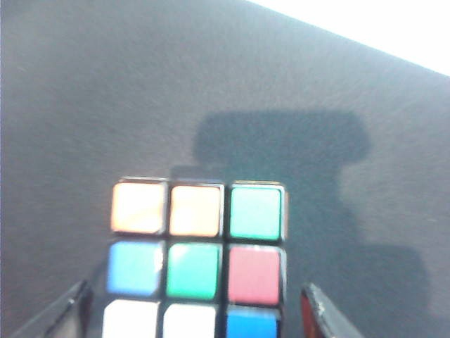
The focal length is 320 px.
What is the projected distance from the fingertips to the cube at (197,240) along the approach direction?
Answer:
0.5 inches
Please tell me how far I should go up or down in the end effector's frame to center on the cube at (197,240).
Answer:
0.4 inches up
